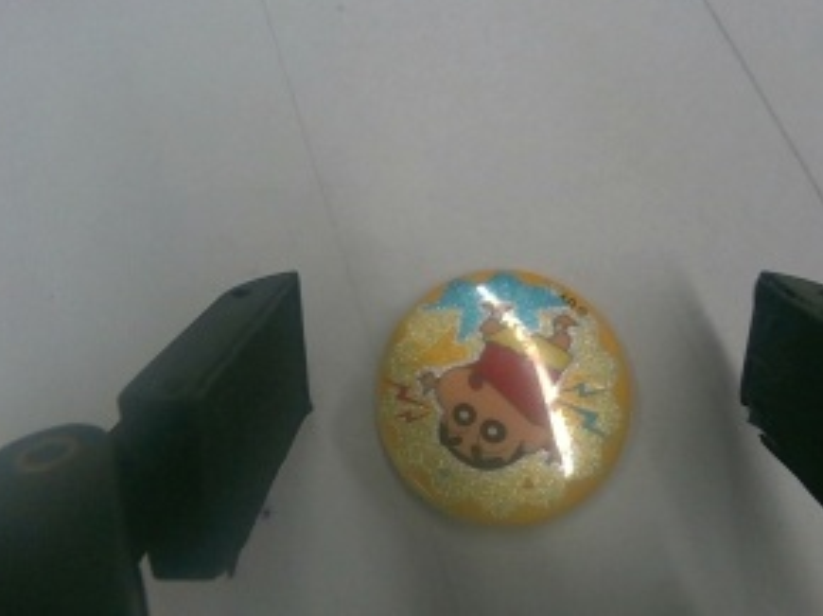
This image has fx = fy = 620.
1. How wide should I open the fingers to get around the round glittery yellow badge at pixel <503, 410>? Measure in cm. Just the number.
4.3
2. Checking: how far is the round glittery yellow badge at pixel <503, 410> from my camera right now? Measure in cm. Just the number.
10.4
